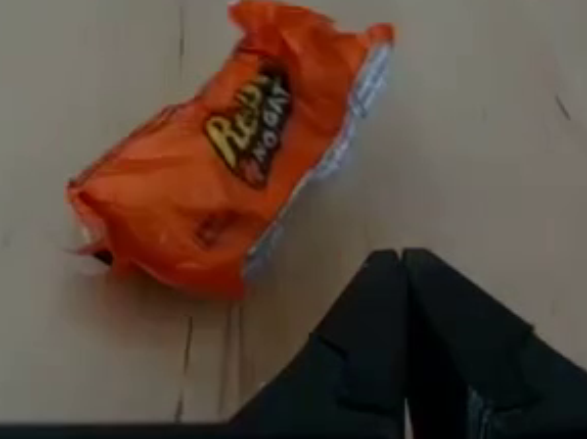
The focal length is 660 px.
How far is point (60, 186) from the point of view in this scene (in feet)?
0.429

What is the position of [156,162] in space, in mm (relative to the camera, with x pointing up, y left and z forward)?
(10, 23, 111)

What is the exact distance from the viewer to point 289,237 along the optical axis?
0.436 ft

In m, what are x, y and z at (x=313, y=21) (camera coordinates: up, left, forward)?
(0.041, -0.004, 0.134)

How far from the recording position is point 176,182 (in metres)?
0.109

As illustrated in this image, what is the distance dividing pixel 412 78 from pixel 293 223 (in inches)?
2.32

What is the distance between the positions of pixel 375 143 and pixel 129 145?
6.1 cm

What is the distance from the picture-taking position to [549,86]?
17.7cm

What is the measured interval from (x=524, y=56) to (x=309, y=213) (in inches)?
3.55

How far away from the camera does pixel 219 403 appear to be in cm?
11.1

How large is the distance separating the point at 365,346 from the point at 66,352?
0.060 metres

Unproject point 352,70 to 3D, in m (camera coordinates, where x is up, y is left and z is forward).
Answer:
(0.030, -0.012, 0.130)

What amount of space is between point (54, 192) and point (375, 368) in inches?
3.33

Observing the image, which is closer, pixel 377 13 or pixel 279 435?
pixel 279 435

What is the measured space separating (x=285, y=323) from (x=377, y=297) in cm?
3.8

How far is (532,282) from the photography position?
13.6 centimetres

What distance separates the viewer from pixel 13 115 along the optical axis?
0.457ft

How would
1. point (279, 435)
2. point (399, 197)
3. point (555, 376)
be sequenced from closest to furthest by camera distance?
point (279, 435), point (555, 376), point (399, 197)

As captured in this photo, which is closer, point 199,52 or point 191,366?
point 191,366

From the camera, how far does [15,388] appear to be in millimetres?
107

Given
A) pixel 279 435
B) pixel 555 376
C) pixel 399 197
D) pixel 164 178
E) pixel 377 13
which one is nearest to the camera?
pixel 279 435

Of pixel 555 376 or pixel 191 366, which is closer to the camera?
pixel 555 376

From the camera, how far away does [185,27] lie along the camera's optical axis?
0.542 ft
